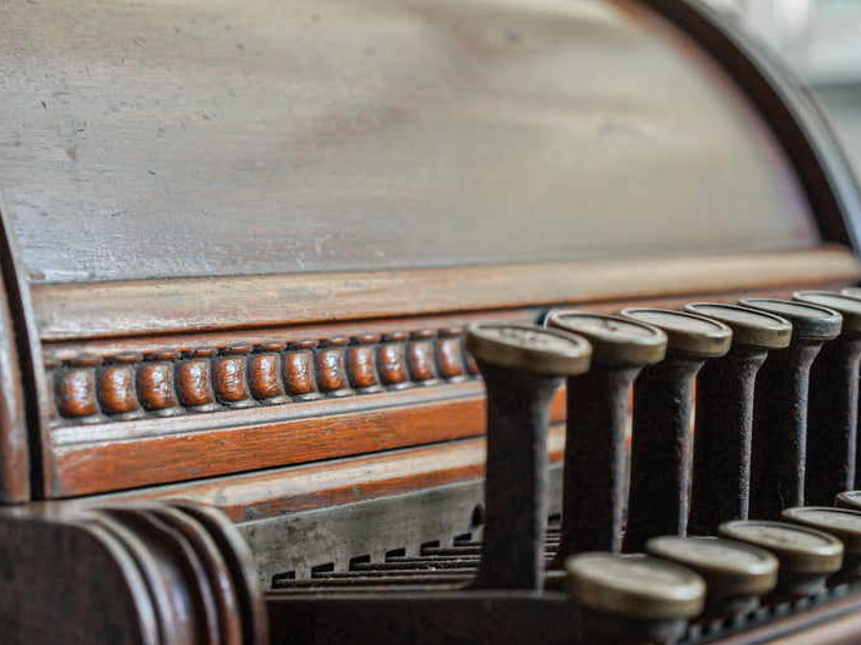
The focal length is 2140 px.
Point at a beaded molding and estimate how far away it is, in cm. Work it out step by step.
Position in the image: (252, 377)
Edges: (54, 392), (470, 357)
Span in the image = sqrt((470 - 54)^2 + (392 - 357)^2) = 417 px
Actual span ≈ 9.4 cm
Distance = focal length * actual span / span in the image = 2140 * 9.4 / 417 = 48.2 cm
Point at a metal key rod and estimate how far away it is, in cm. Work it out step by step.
Position in the image: (518, 443)
Edges: (508, 589), (526, 325)
Span in the image = sqrt((526 - 508)^2 + (589 - 325)^2) = 265 px
Actual span ≈ 5.3 cm
Distance = focal length * actual span / span in the image = 2140 * 5.3 / 265 = 42.8 cm
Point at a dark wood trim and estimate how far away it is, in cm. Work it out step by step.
Position in the image: (407, 293)
Edges: (38, 311), (855, 266)
Span in the image = sqrt((855 - 38)^2 + (311 - 266)^2) = 818 px
Actual span ≈ 19.5 cm
Distance = focal length * actual span / span in the image = 2140 * 19.5 / 818 = 51.0 cm
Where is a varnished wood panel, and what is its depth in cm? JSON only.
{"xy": [311, 89], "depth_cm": 56.2}
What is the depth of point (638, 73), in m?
0.69
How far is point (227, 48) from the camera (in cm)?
55.5
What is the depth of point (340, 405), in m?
0.50
